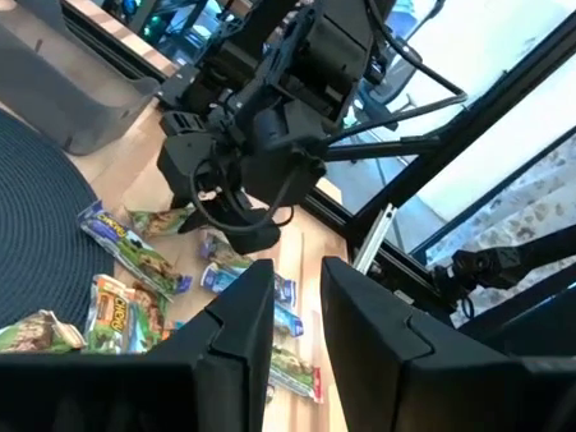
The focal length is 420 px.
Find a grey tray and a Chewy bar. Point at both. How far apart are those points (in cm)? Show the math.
Grey tray: pixel (22, 55), depth ~ 42.4 cm
Chewy bar: pixel (133, 252), depth ~ 40.8 cm
Difference in the image plane ~ 23.5 cm
Depth difference = 42.4 - 40.8 = 1.6 cm
Total distance = sqrt(difference in the image plane**2 + depth difference**2) = sqrt(23.5**2 + 1.6**2) = 23.6 cm
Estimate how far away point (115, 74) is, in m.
0.541
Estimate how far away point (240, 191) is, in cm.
43.3
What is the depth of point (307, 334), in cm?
51.8
